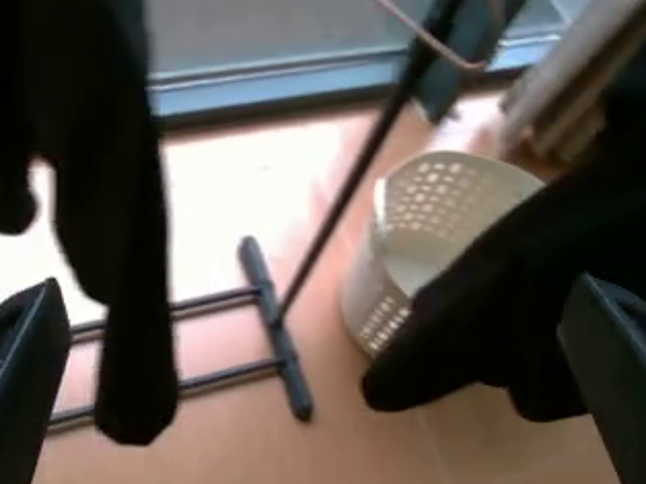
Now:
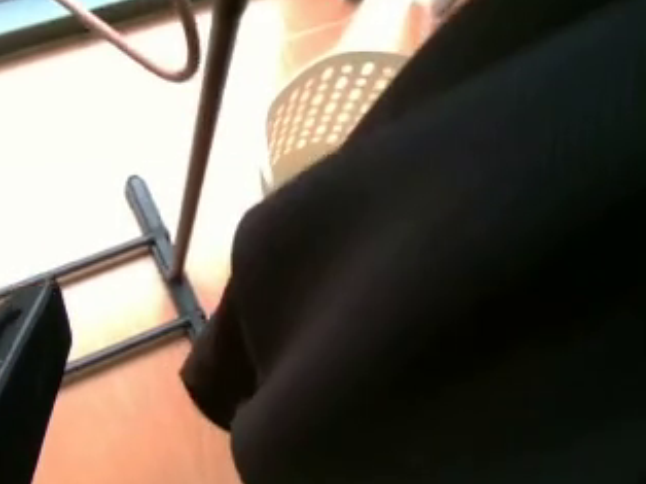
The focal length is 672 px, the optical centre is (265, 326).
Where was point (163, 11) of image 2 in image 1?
[277, 115]
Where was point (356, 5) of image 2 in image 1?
[436, 130]
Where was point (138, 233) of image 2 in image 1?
[246, 284]
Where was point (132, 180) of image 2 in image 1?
[247, 239]
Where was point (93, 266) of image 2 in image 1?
[203, 306]
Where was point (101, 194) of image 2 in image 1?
[218, 249]
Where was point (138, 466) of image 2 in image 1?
[227, 479]
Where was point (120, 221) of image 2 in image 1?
[231, 272]
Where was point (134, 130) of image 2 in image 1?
[250, 202]
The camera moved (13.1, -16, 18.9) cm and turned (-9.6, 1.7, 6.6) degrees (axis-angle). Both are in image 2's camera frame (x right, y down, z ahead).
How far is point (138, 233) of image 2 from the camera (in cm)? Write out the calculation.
Same point in image 1: (246, 284)
Lens distortion: small
Without the rotation = (246, 284) rotated by (9.6, -1.7, -6.6) degrees = (214, 173)
Parallax in x = 214 - 138 = 76 px
Pixels from centre = 214 - 265 = -51 px
Depth = (focal length * move right - pixels from centre * move ahead) / parallax = (672 * 13.1 - (-51) * 18.9) / 76 = (8803.2 - (-963.9)) / 76 = 9767.1 / 76 = 128.5 cm
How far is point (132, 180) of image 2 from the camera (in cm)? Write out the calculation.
Same point in image 1: (247, 239)
Lens distortion: small
Without the rotation = (247, 239) rotated by (9.6, -1.7, -6.6) degrees = (209, 125)
Parallax in x = 209 - 132 = 77 px
Pixels from centre = 209 - 265 = -56 px
Depth = (focal length * move right - pixels from centre * move ahead) / parallax = (672 * 13.1 - (-56) * 18.9) / 77 = (8803.2 - (-1058.4)) / 77 = 9861.6 / 77 = 128.1 cm
